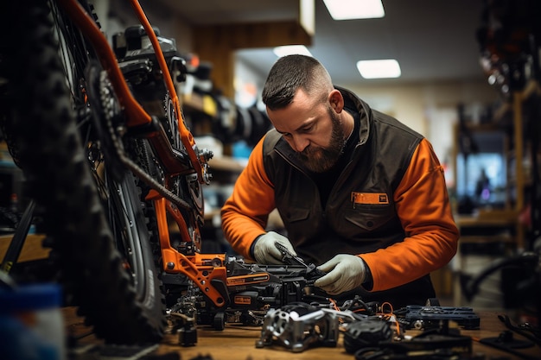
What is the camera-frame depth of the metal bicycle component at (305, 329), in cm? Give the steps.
Edge pixels: (263, 320), (354, 320)
Actual size parallel to the image plane ~ 15.3 cm
Apparent size = 354 - 263 = 91 px
Focal length ~ 560 px
Distance = focal length * actual size / apparent size = 560 * 15.3 / 91 = 94.2 cm
